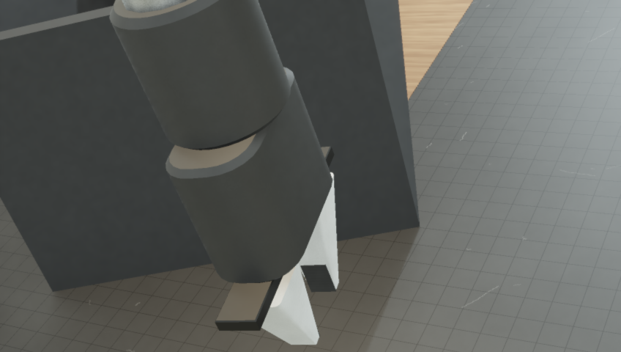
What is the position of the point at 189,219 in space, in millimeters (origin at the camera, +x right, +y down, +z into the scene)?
(-92, 33, 725)

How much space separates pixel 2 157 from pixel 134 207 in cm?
10.2

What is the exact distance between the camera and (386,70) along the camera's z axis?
2.248 ft

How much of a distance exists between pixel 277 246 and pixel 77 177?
13.96 inches

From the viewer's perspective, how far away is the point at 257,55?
1.190 ft

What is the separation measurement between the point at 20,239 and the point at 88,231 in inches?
5.68

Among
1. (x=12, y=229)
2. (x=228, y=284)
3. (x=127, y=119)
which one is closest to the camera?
(x=127, y=119)

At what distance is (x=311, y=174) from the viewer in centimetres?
41.5

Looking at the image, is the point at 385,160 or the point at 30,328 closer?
the point at 385,160

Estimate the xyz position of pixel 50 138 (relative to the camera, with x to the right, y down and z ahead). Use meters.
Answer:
(-0.186, -0.027, 0.686)

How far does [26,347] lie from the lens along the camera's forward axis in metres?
0.728

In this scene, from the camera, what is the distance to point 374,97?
2.156 feet

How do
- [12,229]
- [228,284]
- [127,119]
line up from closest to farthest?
[127,119], [228,284], [12,229]

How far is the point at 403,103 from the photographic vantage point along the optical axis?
79.5 cm

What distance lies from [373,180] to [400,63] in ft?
0.666

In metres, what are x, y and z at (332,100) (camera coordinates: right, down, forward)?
(0.015, -0.052, 0.659)

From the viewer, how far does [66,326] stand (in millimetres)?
735

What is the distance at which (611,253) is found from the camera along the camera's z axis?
65.0cm

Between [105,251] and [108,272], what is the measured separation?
21 millimetres

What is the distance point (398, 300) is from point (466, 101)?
0.807 feet

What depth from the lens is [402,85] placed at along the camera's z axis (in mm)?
831

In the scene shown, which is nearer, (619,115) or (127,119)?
(127,119)
